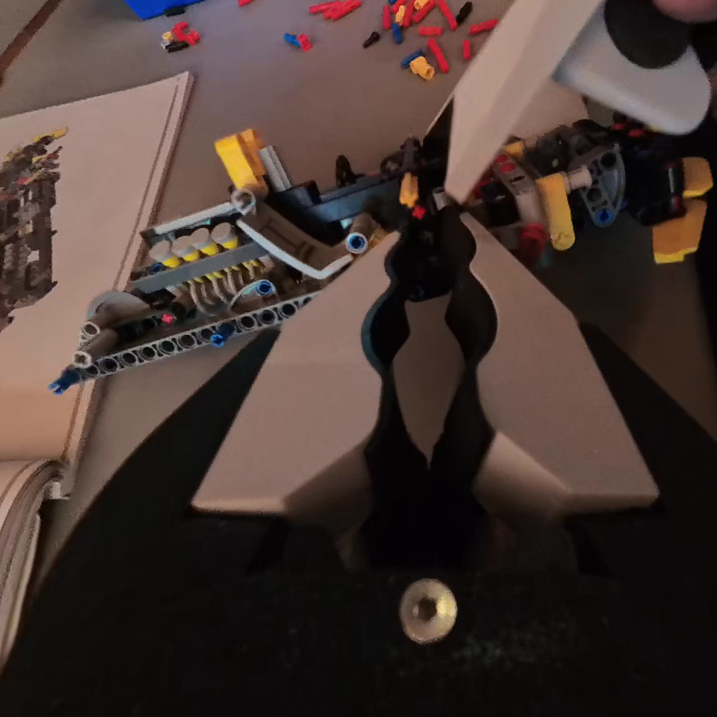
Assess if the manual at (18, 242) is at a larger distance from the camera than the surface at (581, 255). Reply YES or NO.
YES

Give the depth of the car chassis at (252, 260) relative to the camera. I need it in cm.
The depth is 17.0 centimetres.

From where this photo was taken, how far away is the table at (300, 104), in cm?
Maybe 27.9 centimetres.

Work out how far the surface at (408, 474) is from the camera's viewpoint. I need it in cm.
The surface at (408, 474) sits about 17.9 centimetres away.

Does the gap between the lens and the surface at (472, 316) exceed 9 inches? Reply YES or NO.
NO

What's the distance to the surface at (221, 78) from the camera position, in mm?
I'd say 315 millimetres.

